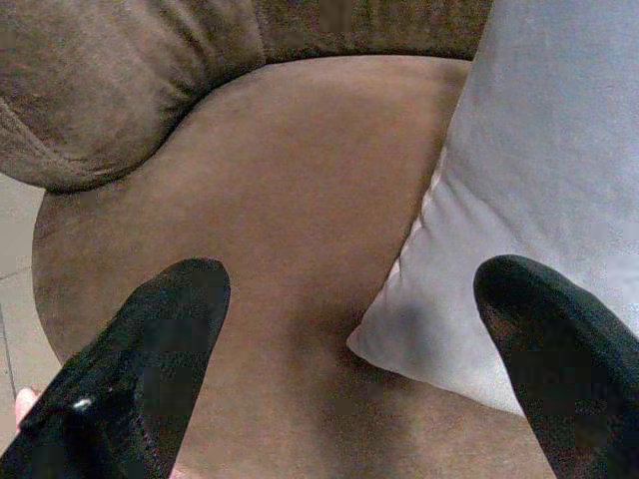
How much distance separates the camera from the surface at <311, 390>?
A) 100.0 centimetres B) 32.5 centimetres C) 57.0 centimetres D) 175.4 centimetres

B) 32.5 centimetres

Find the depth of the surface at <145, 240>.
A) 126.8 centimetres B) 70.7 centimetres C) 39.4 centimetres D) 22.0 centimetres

C) 39.4 centimetres

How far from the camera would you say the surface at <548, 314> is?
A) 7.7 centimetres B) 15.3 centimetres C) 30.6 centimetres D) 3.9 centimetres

A) 7.7 centimetres

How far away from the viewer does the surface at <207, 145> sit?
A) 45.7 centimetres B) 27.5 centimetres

A) 45.7 centimetres

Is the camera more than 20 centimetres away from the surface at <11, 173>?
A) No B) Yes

B) Yes

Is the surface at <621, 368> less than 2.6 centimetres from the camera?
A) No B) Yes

A) No

